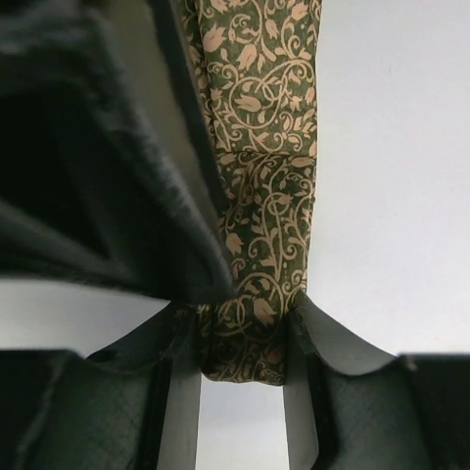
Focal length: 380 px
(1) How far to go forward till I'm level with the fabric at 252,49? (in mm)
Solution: 35
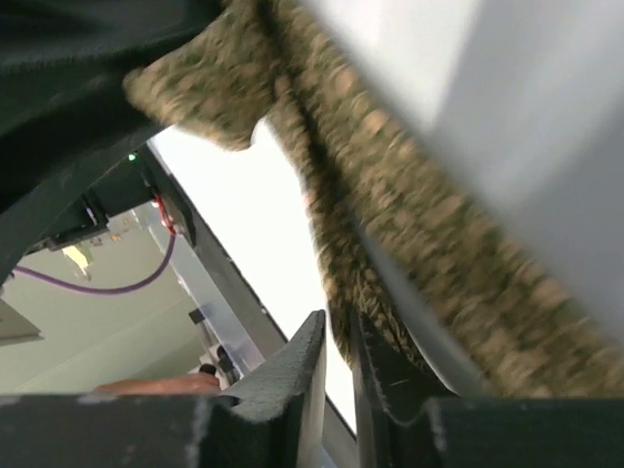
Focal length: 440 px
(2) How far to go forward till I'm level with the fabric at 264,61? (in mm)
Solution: 56
